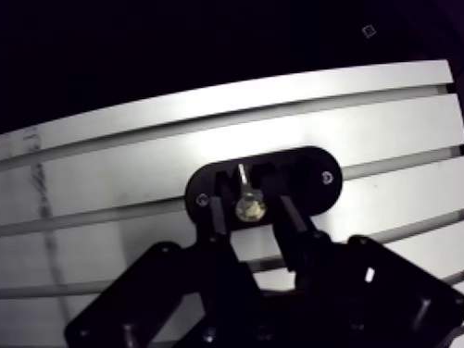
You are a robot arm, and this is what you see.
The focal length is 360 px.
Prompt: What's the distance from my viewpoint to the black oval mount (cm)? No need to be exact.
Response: about 21 centimeters

